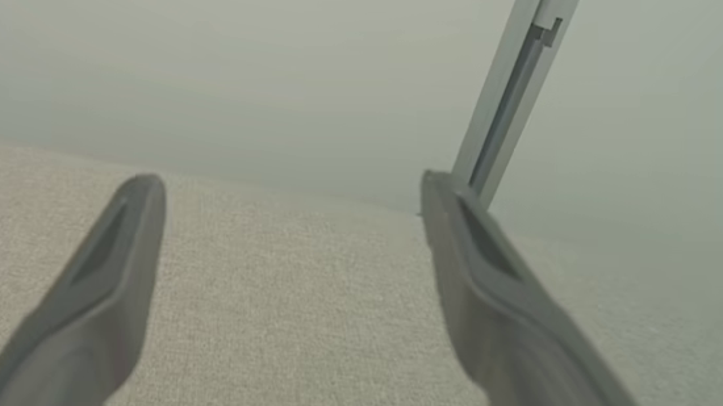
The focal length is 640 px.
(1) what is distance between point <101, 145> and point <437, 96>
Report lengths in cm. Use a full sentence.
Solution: The vector from point <101, 145> to point <437, 96> has a length of 38.7 centimetres.
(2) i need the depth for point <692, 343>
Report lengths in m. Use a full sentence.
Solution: In camera coordinates, point <692, 343> has a depth of 0.428 metres.
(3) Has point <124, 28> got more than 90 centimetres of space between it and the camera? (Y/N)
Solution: N
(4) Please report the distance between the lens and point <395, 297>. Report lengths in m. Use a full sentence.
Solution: The camera is separated from point <395, 297> by 0.376 metres.
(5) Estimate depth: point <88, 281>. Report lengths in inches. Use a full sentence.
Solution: Point <88, 281> is at a depth of 3.0 inches.
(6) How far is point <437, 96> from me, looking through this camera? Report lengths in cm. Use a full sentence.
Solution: The distance between the lens and point <437, 96> is 74.9 centimetres.
